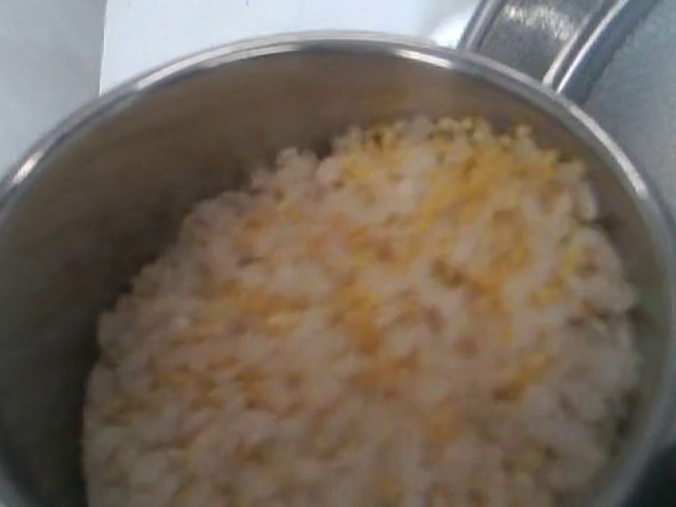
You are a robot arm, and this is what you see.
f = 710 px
distance camera the spot at pixel (220,57)
(1) 0.101 m
(2) 0.187 m
(3) 0.055 m
(4) 0.030 m
1
distance camera the spot at pixel (608,117)
(1) 0.204 m
(2) 0.125 m
1
How far is the spot at pixel (94,181) from me, looking through this camera?
(1) 0.172 m
(2) 0.290 m
(3) 0.061 m
(4) 0.102 m
4
What's the camera's distance to the spot at pixel (345,384)?
(1) 0.154 m
(2) 0.463 m
(3) 0.267 m
(4) 0.089 m
4
Compared with the spot at pixel (435,13), is the spot at pixel (441,457) closer to the camera?
(1) Yes
(2) No
1
Checking: how far is the spot at pixel (301,384) from my camera right now?
(1) 0.045 m
(2) 0.090 m
2
